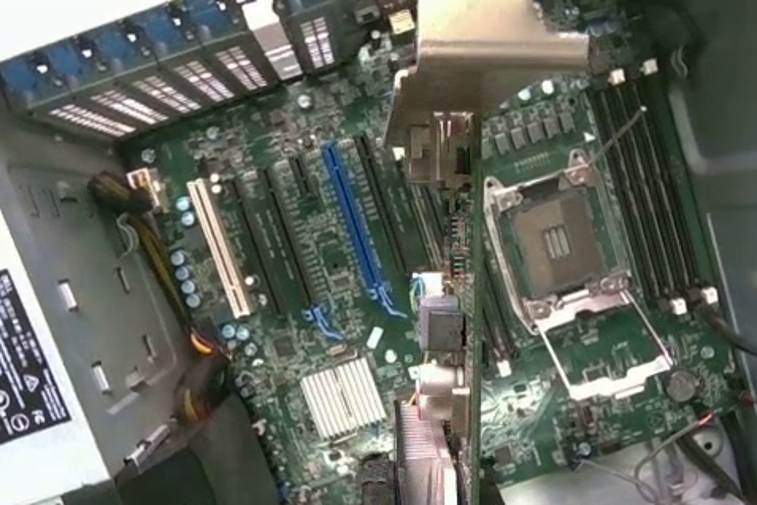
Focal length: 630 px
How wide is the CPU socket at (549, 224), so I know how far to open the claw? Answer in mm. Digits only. 77
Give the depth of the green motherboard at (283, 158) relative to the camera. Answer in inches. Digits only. 15.0
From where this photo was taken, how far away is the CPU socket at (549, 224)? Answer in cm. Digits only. 38.8
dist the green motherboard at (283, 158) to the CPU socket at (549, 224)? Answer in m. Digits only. 0.169
